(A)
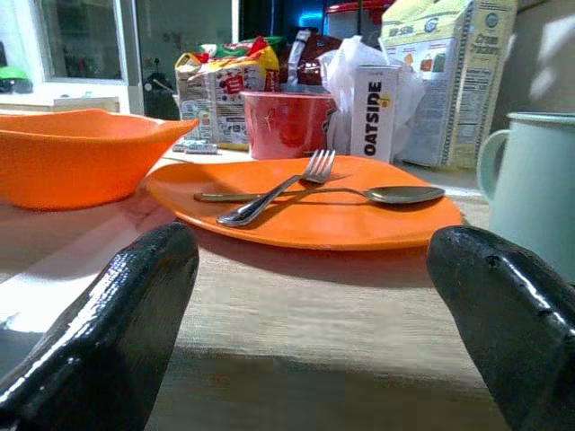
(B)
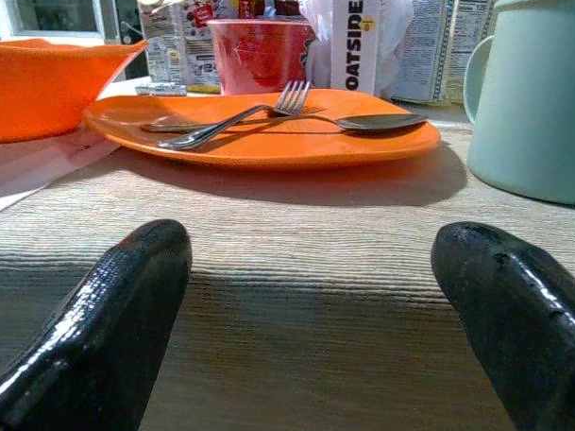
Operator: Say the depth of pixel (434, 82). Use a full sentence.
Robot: In camera coordinates, pixel (434, 82) has a depth of 15.1 inches.
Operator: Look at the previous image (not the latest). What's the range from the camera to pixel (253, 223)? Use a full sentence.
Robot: The z-distance from the camera to pixel (253, 223) is 8.9 inches.
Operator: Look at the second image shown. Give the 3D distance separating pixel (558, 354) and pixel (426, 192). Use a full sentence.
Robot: The Euclidean distance from pixel (558, 354) to pixel (426, 192) measures 4.3 inches.
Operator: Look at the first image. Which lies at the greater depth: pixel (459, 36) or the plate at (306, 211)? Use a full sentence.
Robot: Between the plate at (306, 211) and pixel (459, 36), the one that lies farther from the camera is pixel (459, 36).
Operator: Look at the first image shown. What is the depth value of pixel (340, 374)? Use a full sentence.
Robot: The distance between the lens and pixel (340, 374) is 4.8 inches.
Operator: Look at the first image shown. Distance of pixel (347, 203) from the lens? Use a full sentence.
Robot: Pixel (347, 203) appears at a camera distance of 10.8 inches.
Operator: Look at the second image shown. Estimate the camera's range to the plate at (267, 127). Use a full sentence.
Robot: The depth of the plate at (267, 127) is 10.4 inches.
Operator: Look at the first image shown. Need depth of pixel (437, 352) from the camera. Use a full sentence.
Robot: The distance from the camera to pixel (437, 352) comes out to 5.0 inches.
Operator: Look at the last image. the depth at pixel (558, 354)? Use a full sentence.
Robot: Pixel (558, 354) sits 2.4 inches from the camera.
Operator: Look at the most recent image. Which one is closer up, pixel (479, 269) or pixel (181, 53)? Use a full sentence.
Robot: Of pixel (479, 269) and pixel (181, 53), the lower depth value goes to pixel (479, 269).
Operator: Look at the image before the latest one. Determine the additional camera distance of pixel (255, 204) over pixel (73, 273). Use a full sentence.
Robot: Relative to the camera, pixel (255, 204) is deeper than pixel (73, 273) by 2.8 inches.
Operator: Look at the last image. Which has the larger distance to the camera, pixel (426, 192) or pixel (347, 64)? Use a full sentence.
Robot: Of pixel (426, 192) and pixel (347, 64), the one farther from the camera is pixel (347, 64).
